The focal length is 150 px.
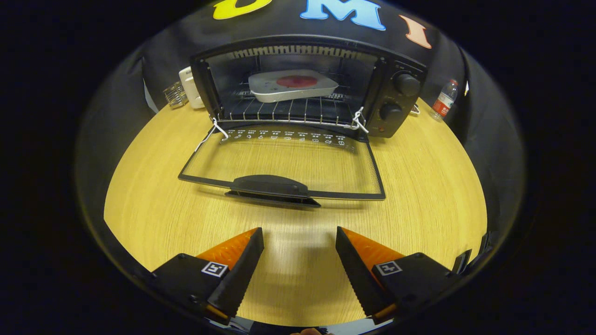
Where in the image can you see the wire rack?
(288, 110)

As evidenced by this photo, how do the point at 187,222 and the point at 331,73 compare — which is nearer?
the point at 187,222

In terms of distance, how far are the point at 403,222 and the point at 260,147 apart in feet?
0.876

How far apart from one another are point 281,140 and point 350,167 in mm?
127

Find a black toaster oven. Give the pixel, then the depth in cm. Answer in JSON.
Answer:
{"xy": [400, 107], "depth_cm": 17.9}

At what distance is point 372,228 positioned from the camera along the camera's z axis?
17.8 centimetres

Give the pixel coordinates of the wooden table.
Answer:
(153, 195)

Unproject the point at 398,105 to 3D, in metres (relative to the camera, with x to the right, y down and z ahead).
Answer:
(0.149, -0.120, 0.178)

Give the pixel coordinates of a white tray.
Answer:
(291,86)

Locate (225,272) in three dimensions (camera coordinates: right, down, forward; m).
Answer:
(-0.044, 0.066, 0.061)

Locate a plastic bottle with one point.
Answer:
(444,100)

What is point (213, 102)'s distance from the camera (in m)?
0.190

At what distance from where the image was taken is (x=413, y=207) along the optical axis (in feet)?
0.629

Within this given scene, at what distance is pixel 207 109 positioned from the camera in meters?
0.196

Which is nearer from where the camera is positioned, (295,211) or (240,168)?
(295,211)

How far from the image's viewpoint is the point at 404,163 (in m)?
0.243

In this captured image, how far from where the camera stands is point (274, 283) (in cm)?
13.5

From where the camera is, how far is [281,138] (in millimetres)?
259

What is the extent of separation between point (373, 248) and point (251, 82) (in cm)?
33.7

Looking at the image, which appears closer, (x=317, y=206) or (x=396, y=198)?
(x=317, y=206)

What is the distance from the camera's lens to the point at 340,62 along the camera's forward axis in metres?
0.264

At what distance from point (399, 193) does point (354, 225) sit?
0.100 metres

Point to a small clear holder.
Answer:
[175, 94]
